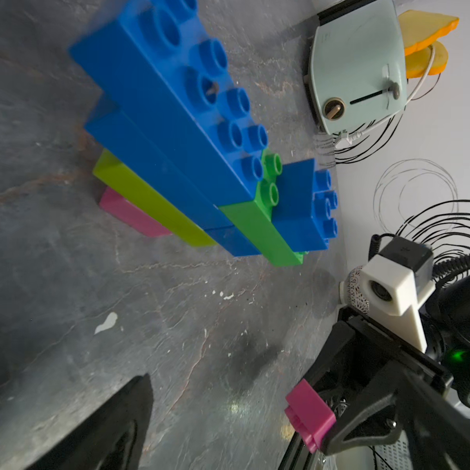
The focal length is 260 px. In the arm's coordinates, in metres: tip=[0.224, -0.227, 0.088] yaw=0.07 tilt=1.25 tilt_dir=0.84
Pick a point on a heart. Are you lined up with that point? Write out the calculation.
Heart: at (191, 143)
Going straight down, the gripper lands at: (124, 368)
Error right in the image ≈ -0.039 m, ignoring height (the point only appears right of the landing spot because of the viewpoint)
Error up in the image ≈ 0.073 m
Image right, in the arm's axes = (cos(yaw), sin(yaw)) = (cos(0.07), sin(0.07)) = (0.998, 0.070)
Image up, in the arm's axes = (-sin(yaw), cos(yaw)) = (-0.070, 0.998)
Move = error right * image right + error up * image up = -0.039 * (0.998, 0.070) + 0.073 * (-0.070, 0.998) = (-0.044, 0.070) m
Goal = tip + move = (0.224, -0.227) + (-0.044, 0.070) = (0.180, -0.157) m
Distance to move = sqrt((-0.044)^2 + 0.070^2) = 0.083 m
Lined up (within 0.02 m)? 0.083 >= 0.02, so no
